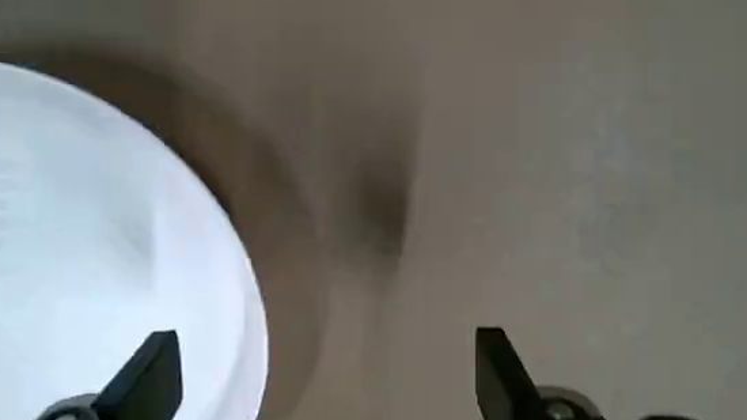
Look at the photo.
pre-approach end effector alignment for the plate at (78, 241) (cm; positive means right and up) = -9, 2
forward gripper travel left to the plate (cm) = 4
